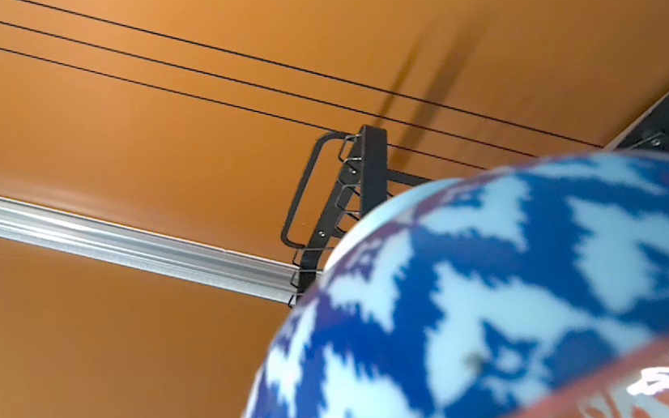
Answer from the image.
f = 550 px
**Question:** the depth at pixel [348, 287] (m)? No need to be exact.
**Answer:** 0.07 m

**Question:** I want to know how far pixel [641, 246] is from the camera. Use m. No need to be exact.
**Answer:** 0.06 m

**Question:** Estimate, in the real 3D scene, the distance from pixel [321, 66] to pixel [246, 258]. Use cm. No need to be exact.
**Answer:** 41 cm

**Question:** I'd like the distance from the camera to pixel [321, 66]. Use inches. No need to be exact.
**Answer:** 21 in

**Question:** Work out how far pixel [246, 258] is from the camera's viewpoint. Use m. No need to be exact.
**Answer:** 0.85 m

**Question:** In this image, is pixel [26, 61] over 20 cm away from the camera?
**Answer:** yes

